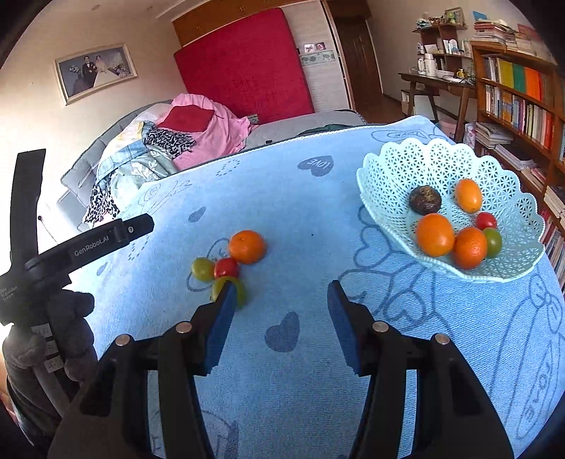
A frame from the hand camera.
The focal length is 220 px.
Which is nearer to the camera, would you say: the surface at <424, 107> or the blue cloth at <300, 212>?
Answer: The blue cloth at <300, 212>.
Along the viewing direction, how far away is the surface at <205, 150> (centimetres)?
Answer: Approx. 132.3 cm.
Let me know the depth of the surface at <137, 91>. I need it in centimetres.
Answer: Approx. 173.7 cm.
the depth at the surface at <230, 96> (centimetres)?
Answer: Approx. 264.2 cm.
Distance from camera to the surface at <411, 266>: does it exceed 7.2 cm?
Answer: Yes.
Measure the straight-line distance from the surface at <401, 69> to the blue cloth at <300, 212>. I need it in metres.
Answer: Approx. 4.007 m.
